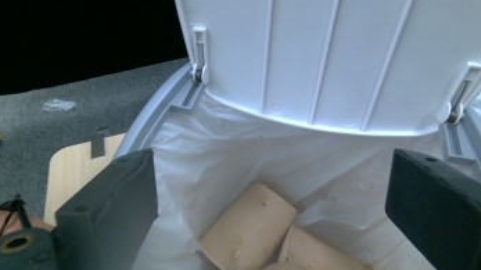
What would the coordinates of the paper cup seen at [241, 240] be in the camera's reference frame (x right, y down, z forward), in m?

(-0.003, 0.085, 0.272)

Estimate where the lid is relative to the camera in 3D, returning x, y, z in m with axes x right, y down, z forward.

(0.059, -0.048, 0.162)

